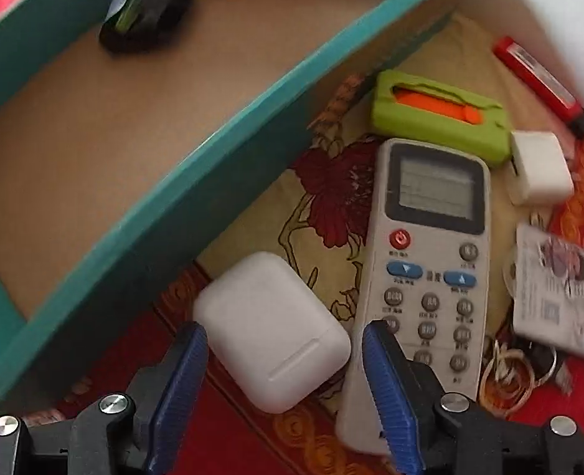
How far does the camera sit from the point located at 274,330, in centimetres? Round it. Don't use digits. twelve centimetres
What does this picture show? It shows a robot gripper above a floral cloth holding a remote control, a white case and other small items next to a teal-edged tray.
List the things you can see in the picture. Remote control, white rounded case, green and orange tool, small white block, teal-edged tray, keyring, patterned cloth
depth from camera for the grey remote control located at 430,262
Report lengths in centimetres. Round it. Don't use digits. fourteen centimetres
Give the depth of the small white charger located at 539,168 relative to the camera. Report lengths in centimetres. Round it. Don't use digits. fifteen centimetres
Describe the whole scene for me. A grey remote control with a small screen lies on a red and cream floral cloth beside a rounded white case. Around them are a green and orange tool, a white block, a red and black item and some metal rings, with a teal-edged tray on the left. Dark gripper fingers reach in from the bottom edge.
